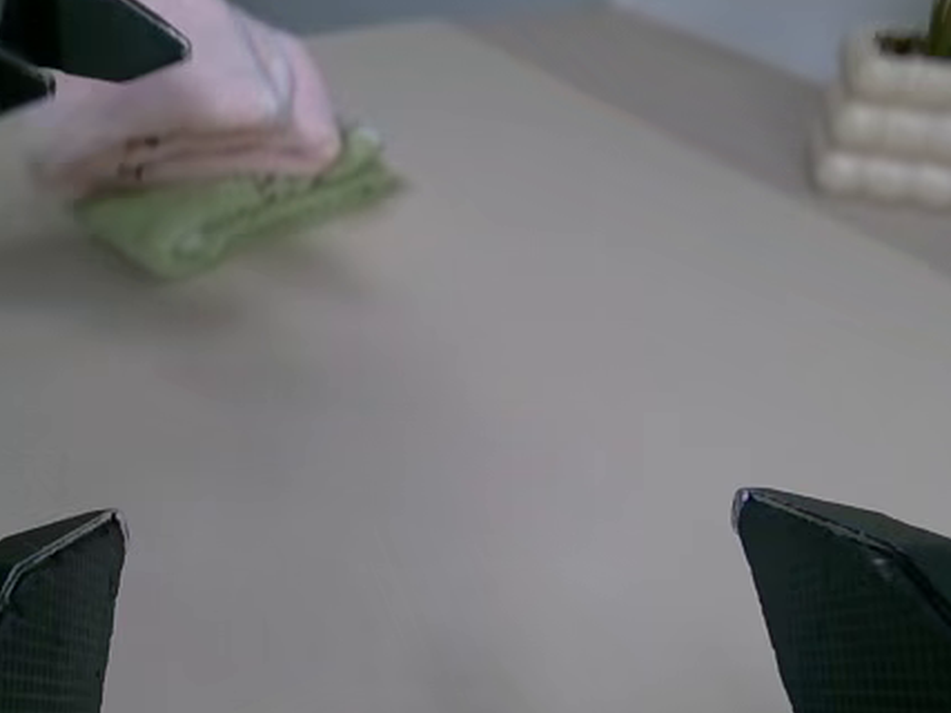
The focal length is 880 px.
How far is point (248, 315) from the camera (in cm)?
41.2
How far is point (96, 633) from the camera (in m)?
0.088
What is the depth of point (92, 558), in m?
0.087
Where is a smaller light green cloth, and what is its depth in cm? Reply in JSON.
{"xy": [241, 206], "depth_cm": 44.3}
